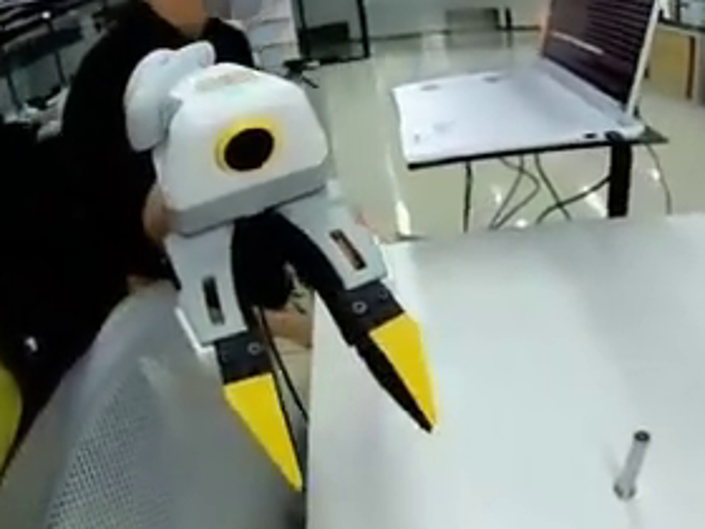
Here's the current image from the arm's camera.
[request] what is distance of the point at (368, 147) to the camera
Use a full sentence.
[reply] The photo places the point at (368, 147) at a depth of 149.7 inches.
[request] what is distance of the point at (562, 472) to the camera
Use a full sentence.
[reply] The photo places the point at (562, 472) at a depth of 13.1 inches.
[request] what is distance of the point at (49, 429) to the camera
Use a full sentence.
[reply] The photo places the point at (49, 429) at a depth of 9.2 inches.
